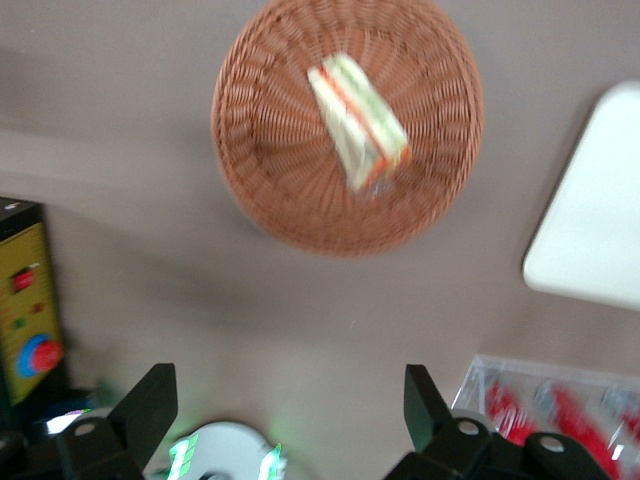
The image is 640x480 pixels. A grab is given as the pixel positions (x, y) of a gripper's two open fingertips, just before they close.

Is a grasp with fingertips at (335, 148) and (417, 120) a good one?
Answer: Yes

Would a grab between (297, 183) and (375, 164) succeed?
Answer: No

